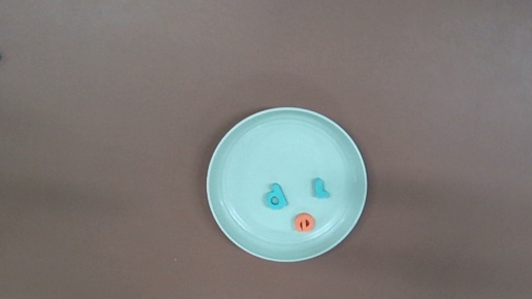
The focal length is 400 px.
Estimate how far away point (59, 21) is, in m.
0.45
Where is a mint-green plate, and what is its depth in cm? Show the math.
Pixel: (285, 146)
Edge pixels: (207, 184), (366, 184)
Apparent span = 366 - 207 = 159 px
Actual span ≈ 19.7 cm
Distance from the camera = focal length * actual span / apparent span = 400 * 19.7 / 159 = 49.6 cm
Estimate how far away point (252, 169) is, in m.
0.51
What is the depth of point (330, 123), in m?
0.47
